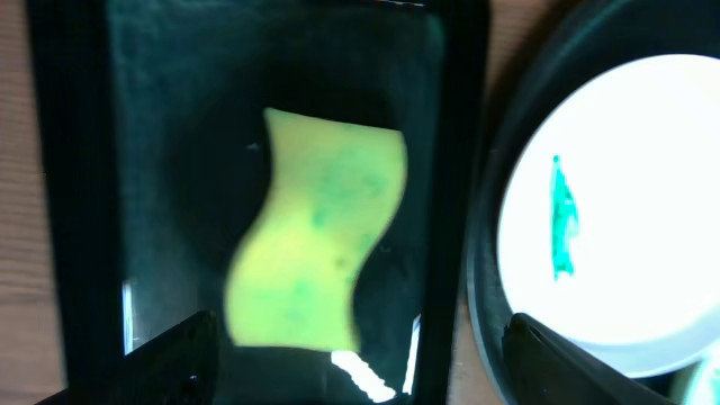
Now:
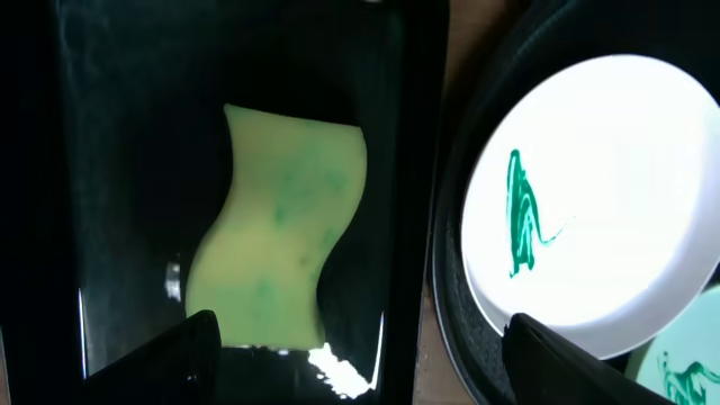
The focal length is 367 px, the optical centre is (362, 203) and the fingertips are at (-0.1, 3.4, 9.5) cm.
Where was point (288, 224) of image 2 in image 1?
[326, 226]
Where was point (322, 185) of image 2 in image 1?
[360, 187]
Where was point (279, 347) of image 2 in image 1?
[313, 347]
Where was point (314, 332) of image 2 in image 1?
[349, 334]
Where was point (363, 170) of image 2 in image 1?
[403, 173]
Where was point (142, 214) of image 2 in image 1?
[185, 214]
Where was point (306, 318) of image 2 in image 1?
[341, 320]
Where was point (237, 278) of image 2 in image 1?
[274, 278]
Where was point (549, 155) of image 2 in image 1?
[591, 160]
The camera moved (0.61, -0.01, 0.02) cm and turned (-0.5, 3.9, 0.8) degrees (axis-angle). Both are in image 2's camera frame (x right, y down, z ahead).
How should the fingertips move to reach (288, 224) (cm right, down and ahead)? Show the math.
In image 1: (326, 226)
Lens distortion: small
Corrected for the turn = (326, 226) rotated by (0.5, -3.9, -0.8) degrees = (301, 224)
Parallax in x = 301 - 288 = 13 px
Pixels from centre = 301 - 362 = -61 px
Depth = (focal length * move right - pixels from centre * move ahead) / parallax = (367 * 0.61 - (-61) * 0.02) / 13 = (223.87 - (-1.22)) / 13 = 225.09 / 13 = 17.3 cm
Right of the camera = (x - centre x) * depth / focal length = (288 - 362) * 17.3 / 367 = -3.5 cm
Down from the camera = (y - centre y) * depth / focal length = (224 - 203) * 17.3 / 367 = 1.0 cm
From the fingertips = (right, down, depth) - fingertips = (-3.5, 1.0, 17.3) - (-0.1, 3.4, 9.5) = (-3.4, -2.4, 7.8) cm
Between the fingers? no
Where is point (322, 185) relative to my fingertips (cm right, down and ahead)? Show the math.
In image 1: (360, 187)
Lens distortion: small
Corrected for the turn = (360, 187) rotated by (0.5, -3.9, -0.8) degrees = (335, 184)
Parallax in x = 335 - 322 = 13 px
Pixels from centre = 335 - 362 = -27 px
Depth = (focal length * move right - pixels from centre * move ahead) / parallax = (367 * 0.61 - (-27) * 0.02) / 13 = (223.87 - (-0.54)) / 13 = 224.41 / 13 = 17.3 cm
Right of the camera = (x - centre x) * depth / focal length = (322 - 362) * 17.3 / 367 = -1.9 cm
Down from the camera = (y - centre y) * depth / focal length = (185 - 203) * 17.3 / 367 = -0.8 cm
From the fingertips = (right, down, depth) - fingertips = (-1.9, -0.8, 17.3) - (-0.1, 3.4, 9.5) = (-1.8, -4.2, 7.8) cm
Between the fingers? no
